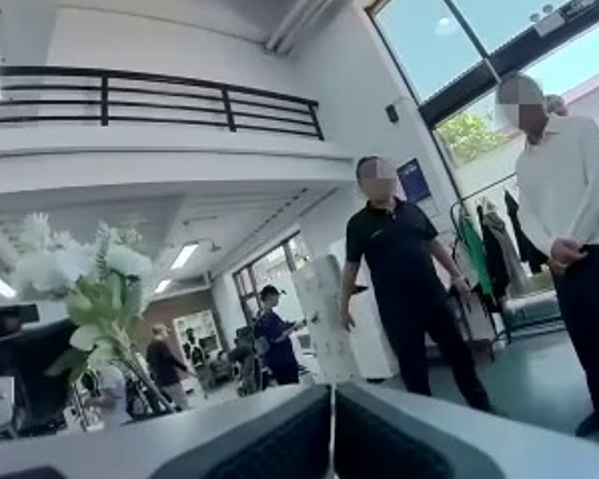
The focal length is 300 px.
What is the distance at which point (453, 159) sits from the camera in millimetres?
3051

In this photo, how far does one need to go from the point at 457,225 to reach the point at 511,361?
1383 millimetres

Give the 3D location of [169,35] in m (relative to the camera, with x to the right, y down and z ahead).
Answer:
(-1.702, -2.559, 3.292)

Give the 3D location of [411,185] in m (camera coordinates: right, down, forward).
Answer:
(1.233, -0.603, 3.156)

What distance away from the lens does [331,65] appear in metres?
3.84

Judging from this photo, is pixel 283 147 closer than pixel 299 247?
Yes

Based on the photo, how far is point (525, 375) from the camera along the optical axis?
1816 millimetres

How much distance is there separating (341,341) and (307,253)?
1.56 meters

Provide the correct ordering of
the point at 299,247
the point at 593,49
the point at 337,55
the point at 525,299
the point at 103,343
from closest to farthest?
the point at 103,343
the point at 593,49
the point at 525,299
the point at 337,55
the point at 299,247

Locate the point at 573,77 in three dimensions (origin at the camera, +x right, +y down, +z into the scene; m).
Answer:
(2.516, -1.535, 1.933)

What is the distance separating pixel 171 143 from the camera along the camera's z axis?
249.0 cm

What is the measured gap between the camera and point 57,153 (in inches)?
77.86

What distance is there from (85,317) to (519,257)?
3.00 m

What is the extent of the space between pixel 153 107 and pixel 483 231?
3.36 m

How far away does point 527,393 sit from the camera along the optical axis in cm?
158.9

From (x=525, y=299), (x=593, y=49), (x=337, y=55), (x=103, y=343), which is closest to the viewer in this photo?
(x=103, y=343)

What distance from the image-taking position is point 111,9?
287.9 centimetres

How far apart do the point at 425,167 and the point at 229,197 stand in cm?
240.1

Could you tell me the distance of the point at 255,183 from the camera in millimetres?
3057

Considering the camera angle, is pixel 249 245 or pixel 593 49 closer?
pixel 593 49

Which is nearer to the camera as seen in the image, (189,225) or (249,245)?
(189,225)

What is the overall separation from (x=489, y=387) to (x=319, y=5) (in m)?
4.78

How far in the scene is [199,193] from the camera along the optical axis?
2.98 m
